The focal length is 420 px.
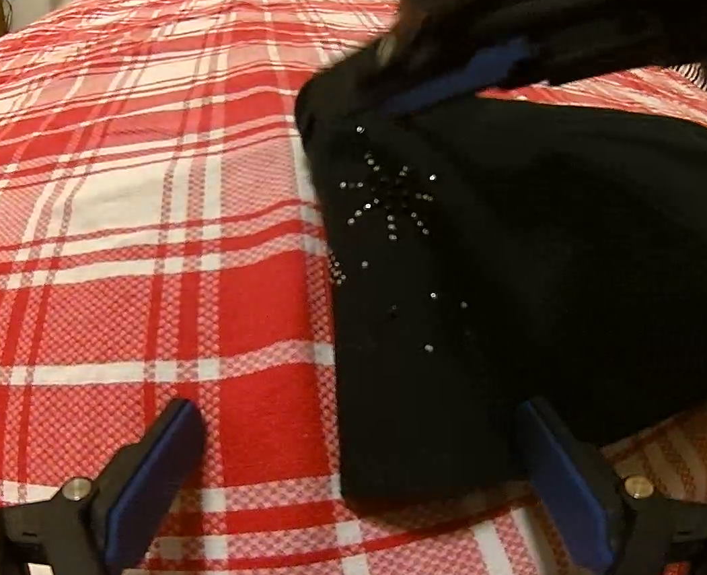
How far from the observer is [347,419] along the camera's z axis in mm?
106

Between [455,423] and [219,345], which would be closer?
[455,423]

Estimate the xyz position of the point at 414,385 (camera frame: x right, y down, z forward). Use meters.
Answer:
(0.016, 0.027, 0.109)

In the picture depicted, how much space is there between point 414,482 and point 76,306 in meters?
0.13

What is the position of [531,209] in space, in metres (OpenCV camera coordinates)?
(0.067, -0.029, 0.142)

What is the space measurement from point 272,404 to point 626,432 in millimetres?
116

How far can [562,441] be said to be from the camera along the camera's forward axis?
84 millimetres

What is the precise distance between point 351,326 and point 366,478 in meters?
0.04

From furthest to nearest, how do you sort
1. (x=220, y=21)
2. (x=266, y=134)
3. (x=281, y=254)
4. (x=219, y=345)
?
(x=220, y=21)
(x=266, y=134)
(x=281, y=254)
(x=219, y=345)

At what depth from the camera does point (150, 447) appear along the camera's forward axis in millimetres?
83

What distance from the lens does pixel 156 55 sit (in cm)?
28.8

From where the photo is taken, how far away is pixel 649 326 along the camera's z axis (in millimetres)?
118

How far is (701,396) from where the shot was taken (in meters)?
0.11

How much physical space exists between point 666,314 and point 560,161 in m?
0.08

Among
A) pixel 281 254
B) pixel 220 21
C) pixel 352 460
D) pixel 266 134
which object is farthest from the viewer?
pixel 220 21

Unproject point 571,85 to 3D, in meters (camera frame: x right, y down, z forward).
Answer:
(0.207, -0.192, 0.319)

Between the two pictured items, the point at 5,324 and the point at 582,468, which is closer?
the point at 582,468

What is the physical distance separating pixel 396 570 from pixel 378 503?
2.0 centimetres

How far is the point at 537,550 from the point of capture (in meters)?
0.09

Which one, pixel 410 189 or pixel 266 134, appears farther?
pixel 266 134

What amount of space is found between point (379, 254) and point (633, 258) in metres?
0.10

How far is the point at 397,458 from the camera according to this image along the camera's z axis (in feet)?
0.33

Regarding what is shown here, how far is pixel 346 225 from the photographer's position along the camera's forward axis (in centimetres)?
13.4
